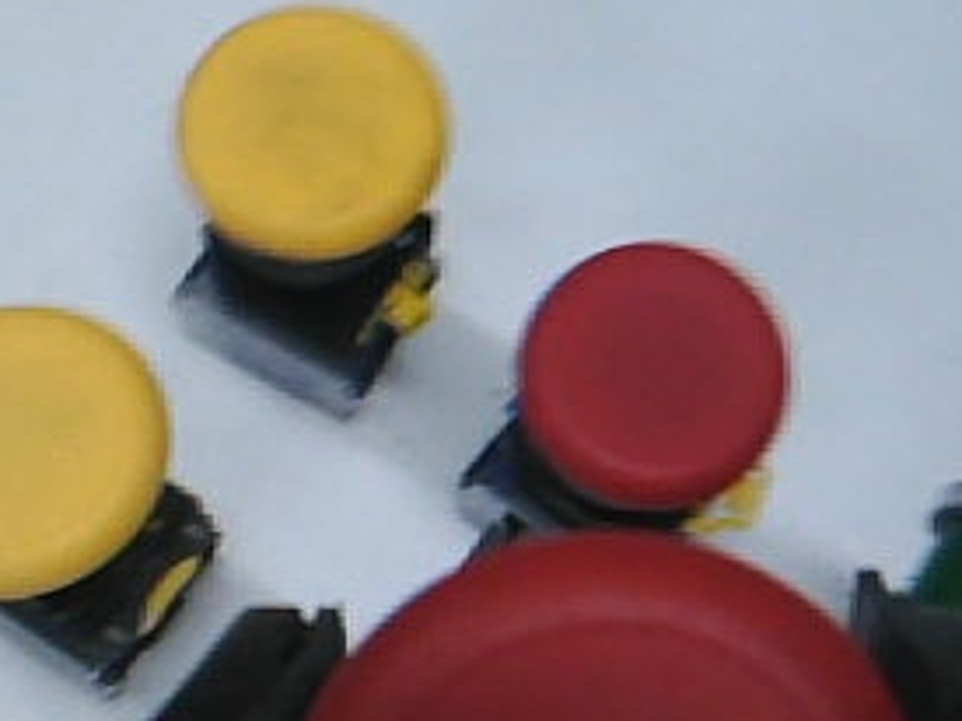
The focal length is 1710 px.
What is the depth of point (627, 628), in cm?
10.2
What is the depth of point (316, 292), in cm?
27.1
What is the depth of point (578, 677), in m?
0.100
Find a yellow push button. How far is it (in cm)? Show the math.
Position in the image: (316, 127)
Edge pixels: (180, 134), (446, 134)
Span in the image = 446 - 180 = 266 px
Real span ≈ 3.7 cm
Depth = focal length × real span / span in the image = 1710 × 3.7 / 266 = 23.8 cm
